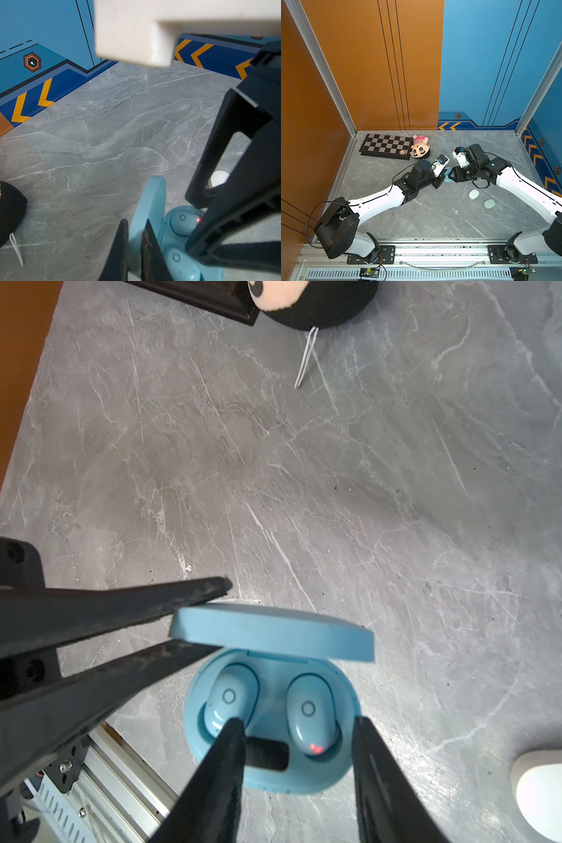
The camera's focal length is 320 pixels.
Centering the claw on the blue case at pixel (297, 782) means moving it 0.0 inches to the right and 0.6 inches down.
